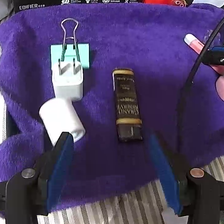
Judging by the image, how wide do you think the brown-and-gold tube near (128, 108) is, in m? -> That'd be about 0.021m.
How far is the brown-and-gold tube near (128, 108) from me, looking through this camera, in m? -> That's 0.169m.
Estimate how far the purple towel near (140, 35) lies from the brown-and-gold tube near (128, 108) in the physical scene. (in m) -> About 0.123m, straight-line.
Checking: how far is the white charger plug near (68, 82) from my camera right now, in m? -> Around 0.156m.
